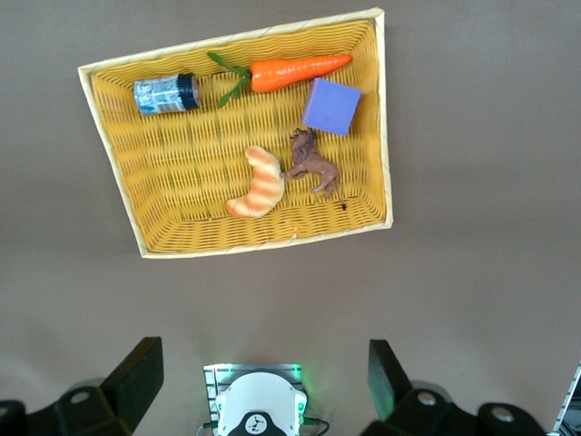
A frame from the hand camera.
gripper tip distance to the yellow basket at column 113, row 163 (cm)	42.8
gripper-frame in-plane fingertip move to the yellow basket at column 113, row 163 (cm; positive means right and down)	-23.8, -9.9
